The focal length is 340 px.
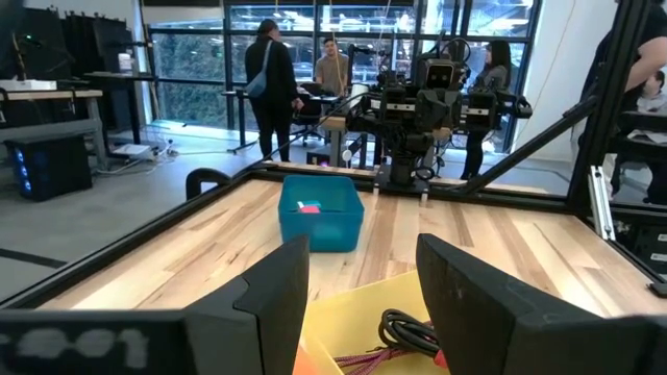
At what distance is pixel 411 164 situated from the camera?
752 mm

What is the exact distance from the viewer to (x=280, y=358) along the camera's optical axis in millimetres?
72

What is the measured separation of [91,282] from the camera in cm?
40.8

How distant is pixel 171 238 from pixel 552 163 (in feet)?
14.001

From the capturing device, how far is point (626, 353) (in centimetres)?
3.9

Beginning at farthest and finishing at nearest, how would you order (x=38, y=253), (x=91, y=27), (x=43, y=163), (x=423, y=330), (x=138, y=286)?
(x=91, y=27) > (x=43, y=163) > (x=38, y=253) > (x=138, y=286) > (x=423, y=330)

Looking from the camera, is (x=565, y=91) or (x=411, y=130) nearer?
(x=411, y=130)

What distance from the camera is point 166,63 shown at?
14.715ft

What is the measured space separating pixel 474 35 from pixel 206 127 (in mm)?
3569

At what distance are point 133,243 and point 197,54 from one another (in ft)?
15.017

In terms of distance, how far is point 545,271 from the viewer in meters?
0.477

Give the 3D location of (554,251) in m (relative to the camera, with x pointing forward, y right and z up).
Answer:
(0.537, 0.352, -0.098)

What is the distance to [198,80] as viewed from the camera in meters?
4.489

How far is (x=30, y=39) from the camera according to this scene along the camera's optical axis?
2.954 m

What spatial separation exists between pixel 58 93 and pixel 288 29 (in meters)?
2.391

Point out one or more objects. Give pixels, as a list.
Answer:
- table (417,235)

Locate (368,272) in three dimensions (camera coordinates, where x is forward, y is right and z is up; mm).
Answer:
(460, 44, -111)

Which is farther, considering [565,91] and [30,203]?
[565,91]
